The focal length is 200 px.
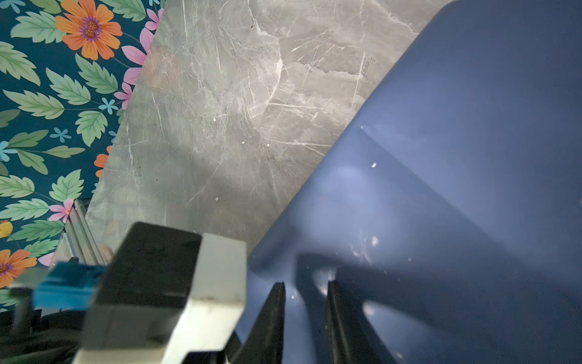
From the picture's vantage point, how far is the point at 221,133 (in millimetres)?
272

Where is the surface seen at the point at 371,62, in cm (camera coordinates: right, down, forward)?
(6.1, -9.7, 18.6)

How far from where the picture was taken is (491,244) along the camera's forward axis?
7.1 centimetres

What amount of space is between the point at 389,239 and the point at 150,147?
42.1cm

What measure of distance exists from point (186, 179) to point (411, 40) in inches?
12.13

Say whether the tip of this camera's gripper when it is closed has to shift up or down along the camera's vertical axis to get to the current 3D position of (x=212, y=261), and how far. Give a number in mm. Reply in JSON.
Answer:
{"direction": "up", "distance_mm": 21}

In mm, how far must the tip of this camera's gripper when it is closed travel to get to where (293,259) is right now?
15

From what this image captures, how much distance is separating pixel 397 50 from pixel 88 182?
2.302 ft

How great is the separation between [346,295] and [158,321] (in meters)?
0.069

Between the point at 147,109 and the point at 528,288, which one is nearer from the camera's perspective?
the point at 528,288

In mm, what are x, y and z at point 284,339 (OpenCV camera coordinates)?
(-10, 75, 99)

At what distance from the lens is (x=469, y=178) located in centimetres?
7.6

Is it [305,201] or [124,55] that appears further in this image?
[124,55]

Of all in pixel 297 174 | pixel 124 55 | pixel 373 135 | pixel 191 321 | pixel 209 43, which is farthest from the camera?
pixel 124 55

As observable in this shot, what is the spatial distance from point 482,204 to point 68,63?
674 mm

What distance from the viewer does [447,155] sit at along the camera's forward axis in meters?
0.080

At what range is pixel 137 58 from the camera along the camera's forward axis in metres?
0.482

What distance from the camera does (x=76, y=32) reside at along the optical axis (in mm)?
401

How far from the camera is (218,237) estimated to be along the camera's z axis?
0.084 meters

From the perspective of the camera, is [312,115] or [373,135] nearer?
[373,135]

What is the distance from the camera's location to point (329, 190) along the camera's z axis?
10.1 centimetres

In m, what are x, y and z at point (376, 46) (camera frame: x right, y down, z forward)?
(0.065, -0.111, 0.186)

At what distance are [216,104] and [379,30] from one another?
0.723 ft

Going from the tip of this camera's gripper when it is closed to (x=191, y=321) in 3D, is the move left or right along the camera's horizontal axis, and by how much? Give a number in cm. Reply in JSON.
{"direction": "left", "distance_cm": 3.6}

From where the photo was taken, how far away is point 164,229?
0.243 ft

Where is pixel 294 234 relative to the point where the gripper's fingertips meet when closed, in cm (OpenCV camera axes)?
(-0.4, -2.2, 1.2)

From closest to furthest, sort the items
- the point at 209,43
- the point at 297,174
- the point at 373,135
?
the point at 373,135, the point at 297,174, the point at 209,43
